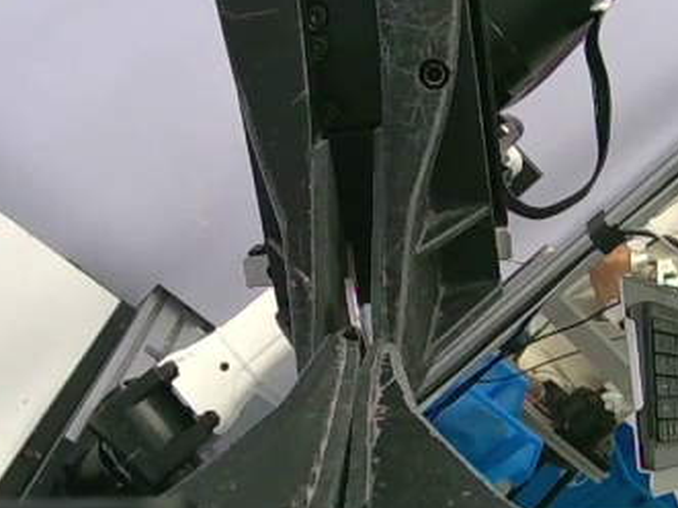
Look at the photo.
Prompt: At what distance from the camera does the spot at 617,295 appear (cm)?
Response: Around 82.8 centimetres.

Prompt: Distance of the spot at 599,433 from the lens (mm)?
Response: Around 1513 millimetres.

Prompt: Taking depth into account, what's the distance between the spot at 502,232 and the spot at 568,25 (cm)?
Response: Around 10.3 centimetres.

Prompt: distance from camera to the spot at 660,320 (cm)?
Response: Around 70.2 centimetres.

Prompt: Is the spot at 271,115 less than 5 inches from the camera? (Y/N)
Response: N.

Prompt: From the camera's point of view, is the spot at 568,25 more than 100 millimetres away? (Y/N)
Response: Y.

